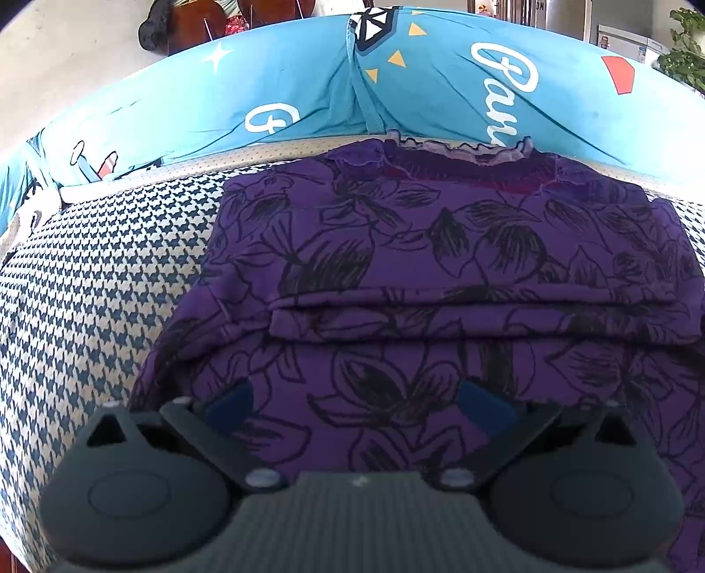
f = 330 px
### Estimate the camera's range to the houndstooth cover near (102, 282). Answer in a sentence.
From where the picture was taken, the houndstooth cover near (102, 282) is about 0.267m away.

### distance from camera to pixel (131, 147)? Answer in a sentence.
In this image, the depth of pixel (131, 147) is roughly 0.394m.

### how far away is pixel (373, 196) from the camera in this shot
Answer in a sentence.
The depth of pixel (373, 196) is 0.248m.

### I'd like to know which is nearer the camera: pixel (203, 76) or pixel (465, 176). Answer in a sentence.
In the comparison between pixel (203, 76) and pixel (465, 176), the closer to the camera is pixel (465, 176).

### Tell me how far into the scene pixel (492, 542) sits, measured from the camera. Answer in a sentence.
The z-distance from the camera to pixel (492, 542) is 0.040m.

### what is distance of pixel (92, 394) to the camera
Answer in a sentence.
Looking through the camera, pixel (92, 394) is about 0.187m away.

